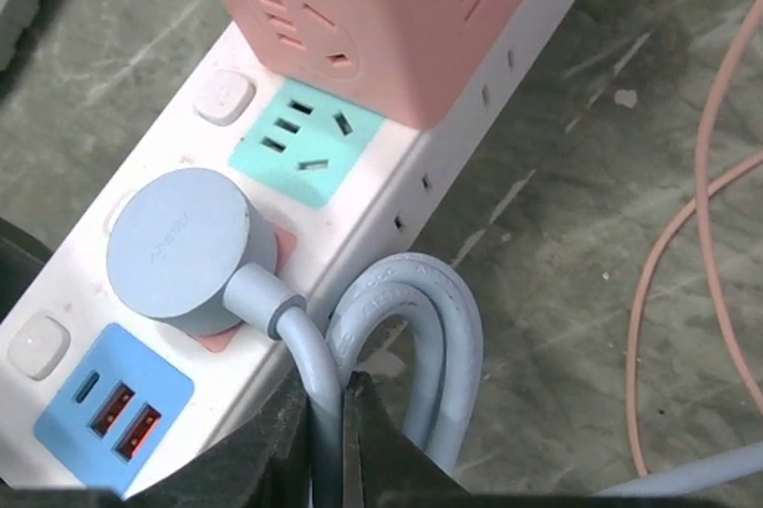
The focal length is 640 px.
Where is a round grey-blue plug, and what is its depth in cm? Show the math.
Position in the image: (193, 231)
Opposite edges: (146, 318), (234, 183)
Size in pixels = sqrt((234 - 146)**2 + (318 - 183)**2) = 161 px
True size ~ 3.5 cm
Distance = focal length * true size / size in pixels = 640 * 3.5 / 161 = 13.9 cm
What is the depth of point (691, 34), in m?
0.208
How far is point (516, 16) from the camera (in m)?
0.162
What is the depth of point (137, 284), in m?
0.139
